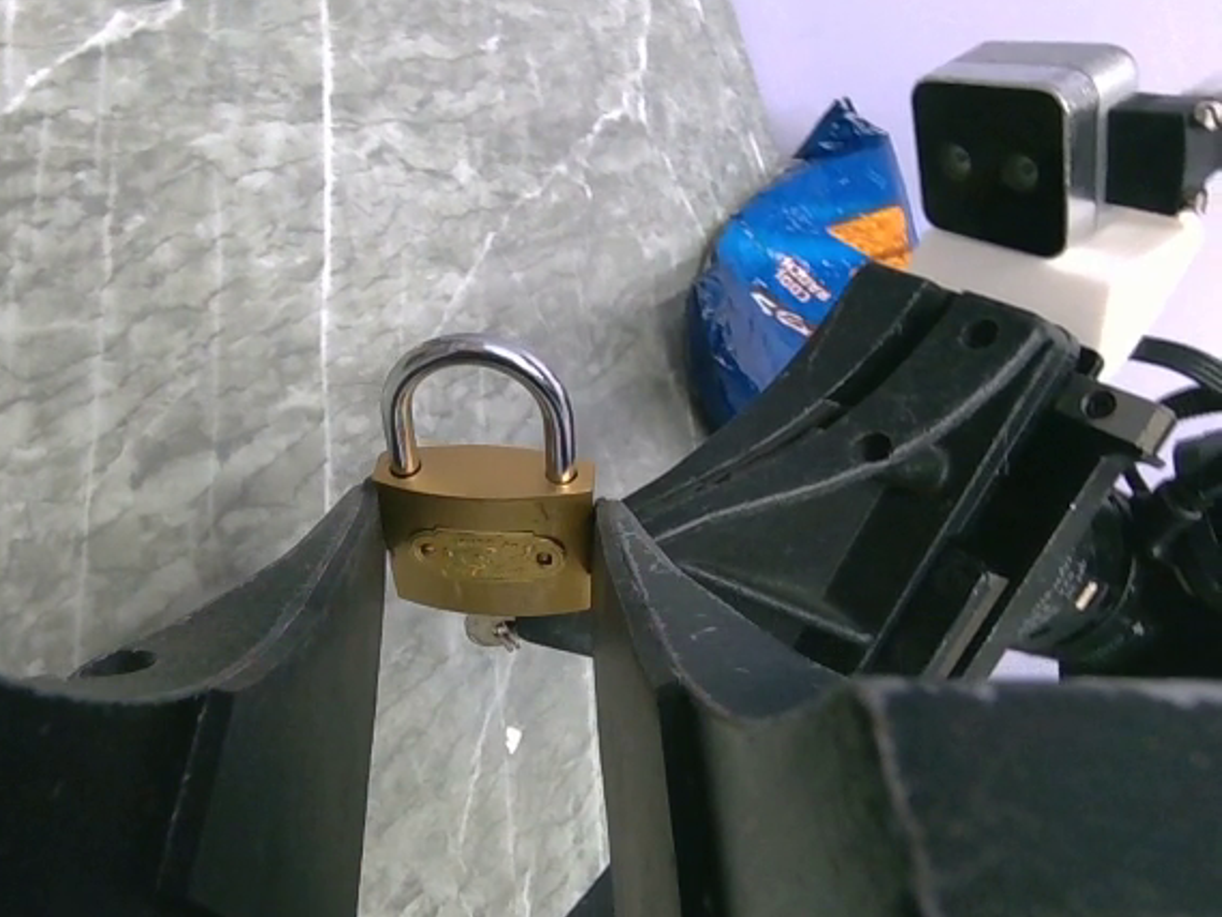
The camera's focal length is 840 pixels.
Seen from the camera, is the motion right or left when the hand shifts sideways from where the blue crisp packet seen at (784, 258) is to where the steel shackle is?
A: right B: left
B
For someone standing opposite the camera and facing it, is the blue crisp packet seen at (784, 258) to their right or left of the brass padlock?
A: left B: right
A
